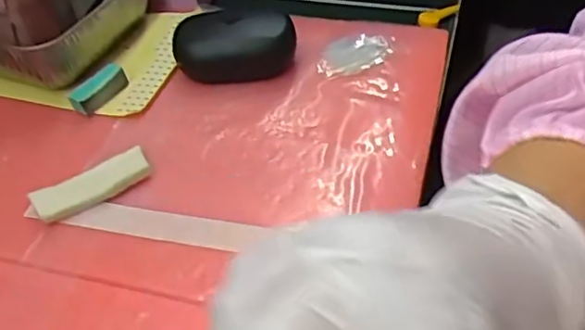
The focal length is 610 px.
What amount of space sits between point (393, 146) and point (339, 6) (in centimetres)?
17.8

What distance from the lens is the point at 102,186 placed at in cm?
35.6

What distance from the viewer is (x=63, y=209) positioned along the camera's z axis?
13.70 inches

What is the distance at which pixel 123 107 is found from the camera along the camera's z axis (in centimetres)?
41.5

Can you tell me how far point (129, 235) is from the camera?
1.121 feet

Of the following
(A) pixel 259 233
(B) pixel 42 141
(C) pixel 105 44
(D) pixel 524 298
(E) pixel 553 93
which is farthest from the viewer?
(C) pixel 105 44

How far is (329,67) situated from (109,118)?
154 mm

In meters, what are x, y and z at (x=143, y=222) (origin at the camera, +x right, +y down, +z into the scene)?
(-0.085, 0.032, 0.346)

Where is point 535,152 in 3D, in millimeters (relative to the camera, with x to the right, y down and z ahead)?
(100, -5, 250)

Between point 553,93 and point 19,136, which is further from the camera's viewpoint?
point 19,136

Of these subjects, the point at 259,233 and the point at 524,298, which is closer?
the point at 524,298

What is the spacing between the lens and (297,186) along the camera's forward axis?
0.356 m

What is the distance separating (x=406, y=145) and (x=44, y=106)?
24.9cm

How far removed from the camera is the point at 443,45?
454 mm

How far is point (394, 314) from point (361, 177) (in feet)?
0.737

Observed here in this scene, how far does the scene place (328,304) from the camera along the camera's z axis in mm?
143

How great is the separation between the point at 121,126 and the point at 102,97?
0.099 ft

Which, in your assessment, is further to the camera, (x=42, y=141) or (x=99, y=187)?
(x=42, y=141)

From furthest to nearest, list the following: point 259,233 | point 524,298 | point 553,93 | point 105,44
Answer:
point 105,44, point 259,233, point 553,93, point 524,298

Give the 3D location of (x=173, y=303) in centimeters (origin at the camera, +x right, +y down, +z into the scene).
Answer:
(-6.1, 7.0, 31.0)

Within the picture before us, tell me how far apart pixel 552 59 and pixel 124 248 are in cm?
23.7

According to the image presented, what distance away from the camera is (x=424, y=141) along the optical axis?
15.14 inches

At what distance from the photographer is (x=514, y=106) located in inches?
10.81
